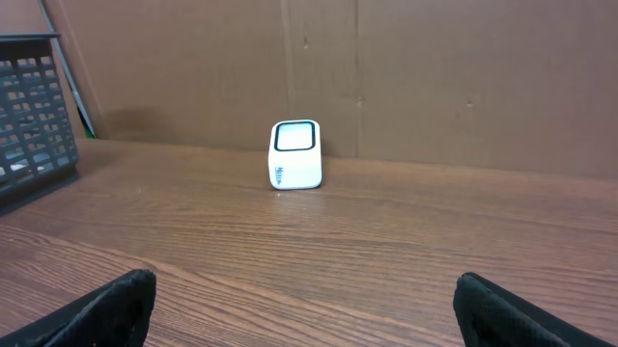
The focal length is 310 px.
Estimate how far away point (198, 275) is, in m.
0.369
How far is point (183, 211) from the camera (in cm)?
50.4
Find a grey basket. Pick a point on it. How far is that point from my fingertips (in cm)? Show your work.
Where the fingertips would meet: pixel (305, 287), depth: about 9.5 cm
Grey basket: pixel (37, 141), depth: about 56.1 cm
Forward = object depth - fingertip depth = 56.1 - 9.5 = 46.6 cm
Right of the fingertips: about -48.7 cm
Down from the fingertips: about -9.1 cm
Total distance = sqrt(forward^2 + right^2 + down^2) = sqrt(46.6^2 + (-48.7)^2 + (-9.1)^2) = 68.0 cm
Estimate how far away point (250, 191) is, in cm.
55.3
